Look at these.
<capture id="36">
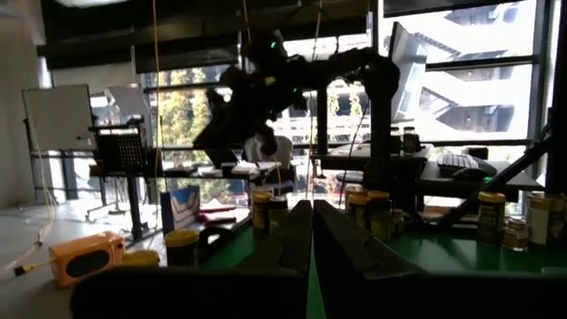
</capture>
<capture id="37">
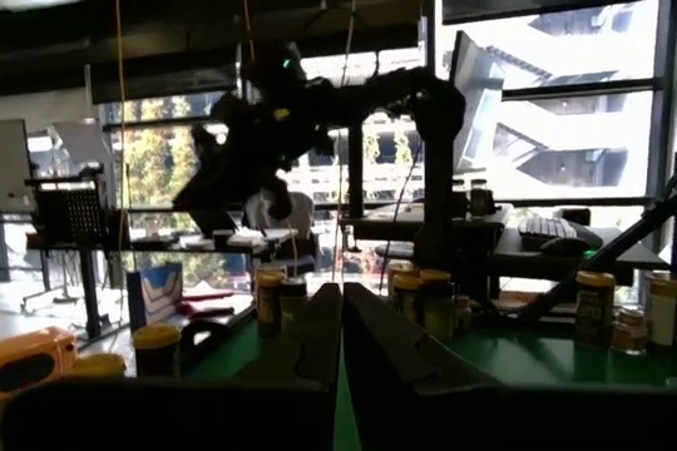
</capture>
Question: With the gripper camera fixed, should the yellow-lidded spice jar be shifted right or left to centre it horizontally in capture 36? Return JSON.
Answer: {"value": "left"}

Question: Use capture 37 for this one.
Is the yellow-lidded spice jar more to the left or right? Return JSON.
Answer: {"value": "right"}

